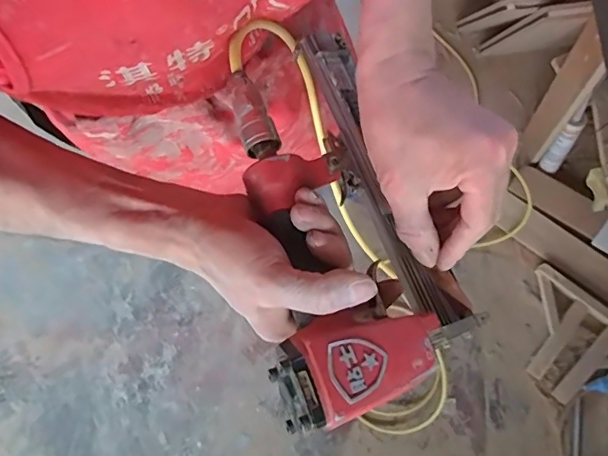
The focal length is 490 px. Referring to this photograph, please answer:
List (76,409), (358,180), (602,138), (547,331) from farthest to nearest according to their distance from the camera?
(76,409), (547,331), (602,138), (358,180)

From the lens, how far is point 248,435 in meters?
1.210

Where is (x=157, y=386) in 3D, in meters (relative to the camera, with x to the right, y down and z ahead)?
(-0.375, 0.409, 1.280)

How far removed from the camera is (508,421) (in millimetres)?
1090

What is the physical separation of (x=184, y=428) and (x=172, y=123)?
3.110 feet

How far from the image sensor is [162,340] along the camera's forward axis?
4.268 ft

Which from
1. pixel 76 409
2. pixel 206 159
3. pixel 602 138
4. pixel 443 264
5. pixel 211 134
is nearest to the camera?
pixel 443 264

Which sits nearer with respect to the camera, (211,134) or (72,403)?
(211,134)

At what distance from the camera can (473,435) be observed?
1100 millimetres

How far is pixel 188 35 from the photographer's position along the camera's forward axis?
0.324 m

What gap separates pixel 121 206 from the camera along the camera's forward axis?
31.8 centimetres

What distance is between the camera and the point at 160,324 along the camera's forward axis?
4.322 ft

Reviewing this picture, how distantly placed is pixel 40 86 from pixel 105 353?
3.810ft

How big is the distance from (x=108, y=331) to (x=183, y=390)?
0.269m

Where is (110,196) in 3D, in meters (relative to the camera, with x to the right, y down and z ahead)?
(-0.124, -0.020, 0.322)

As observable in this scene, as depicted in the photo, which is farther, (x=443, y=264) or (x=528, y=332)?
(x=528, y=332)

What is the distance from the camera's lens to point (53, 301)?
4.589ft

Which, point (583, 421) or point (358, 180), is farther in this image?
point (583, 421)

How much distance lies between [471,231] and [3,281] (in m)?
1.502

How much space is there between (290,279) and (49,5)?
181mm

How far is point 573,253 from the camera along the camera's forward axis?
109.5cm

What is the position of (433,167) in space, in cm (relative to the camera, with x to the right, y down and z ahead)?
(7.4, -3.4, 27.5)

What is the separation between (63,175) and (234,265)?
0.449ft
